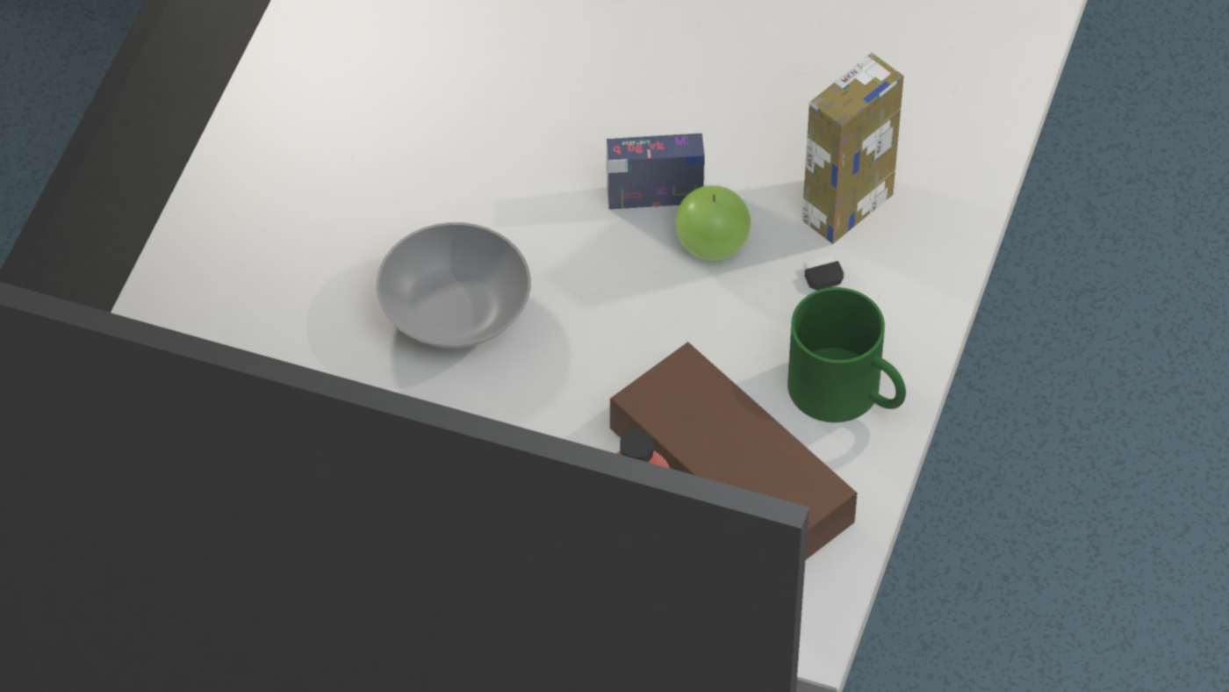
Query: So how far away from us is the box at (x=851, y=147) in this picture (m)? Leave out the unit.
Result: 3.72
Query: between the surface at (x=1133, y=531) and the surface at (x=542, y=65) which is further from camera
Result: surface at (x=1133, y=531)
Query: Find the distance between the box at (x=851, y=147) and the plug at (x=823, y=273). (Unit: m) Leave out the unit.
Result: 0.13
Query: The surface at (x=671, y=241) — depth (m)? Leave out the unit.
Result: 3.82
Query: What's the distance from my viewpoint to the plug at (x=823, y=273) (m)? Leave out the unit.
Result: 3.79
Query: Which of these is closer to the viewer: the surface at (x=933, y=650) or the surface at (x=838, y=378)?
Result: surface at (x=838, y=378)
Query: What distance separates the mug at (x=839, y=356) from the camera (m)? Leave out the unit.
Result: 3.74
